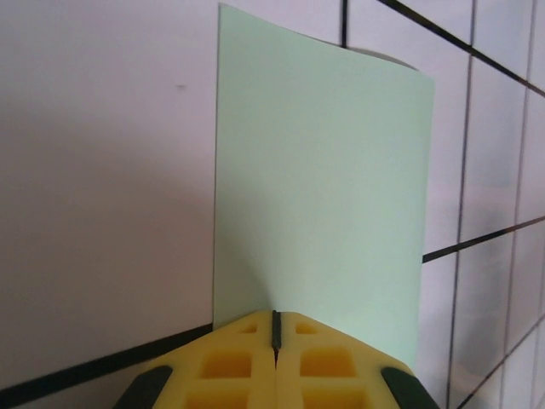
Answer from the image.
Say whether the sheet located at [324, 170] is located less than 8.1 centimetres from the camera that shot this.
No

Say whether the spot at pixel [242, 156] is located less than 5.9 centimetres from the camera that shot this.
No

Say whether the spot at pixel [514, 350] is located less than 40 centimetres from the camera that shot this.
Yes

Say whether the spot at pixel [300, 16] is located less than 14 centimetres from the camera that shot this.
Yes

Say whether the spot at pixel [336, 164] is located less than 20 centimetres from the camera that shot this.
Yes

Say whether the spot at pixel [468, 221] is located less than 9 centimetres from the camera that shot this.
No

